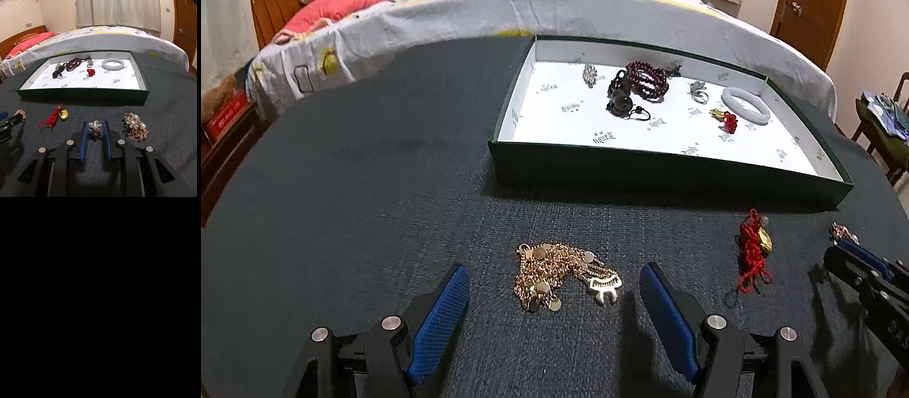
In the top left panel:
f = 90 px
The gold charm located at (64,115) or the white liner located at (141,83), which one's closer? the gold charm
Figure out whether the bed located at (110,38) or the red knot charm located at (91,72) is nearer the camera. the red knot charm
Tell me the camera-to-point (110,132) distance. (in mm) 94 millimetres
